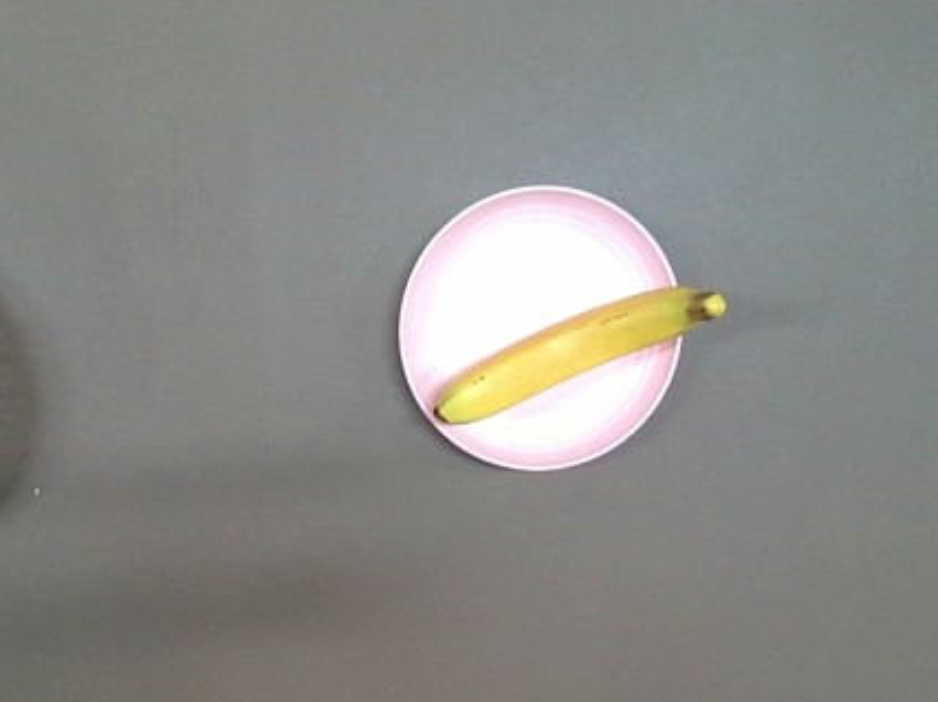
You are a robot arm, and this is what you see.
Input: When adding a border on one side to centre the banana, which side gets the border, right or left?
Output: right
Input: Which side of the banana do I nudge, left or right, so it ends up farther from the middle of the image?
Output: left
